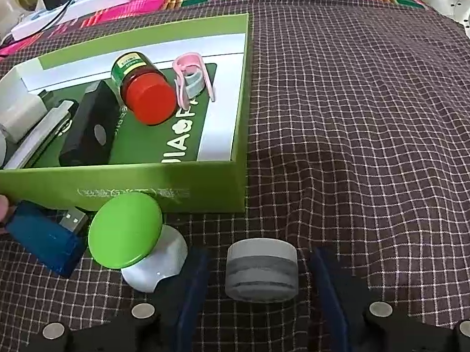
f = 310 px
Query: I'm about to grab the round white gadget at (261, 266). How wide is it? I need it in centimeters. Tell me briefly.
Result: Approximately 2.5 cm.
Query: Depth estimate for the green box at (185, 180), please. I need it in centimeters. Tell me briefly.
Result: 12.1 cm from the camera.
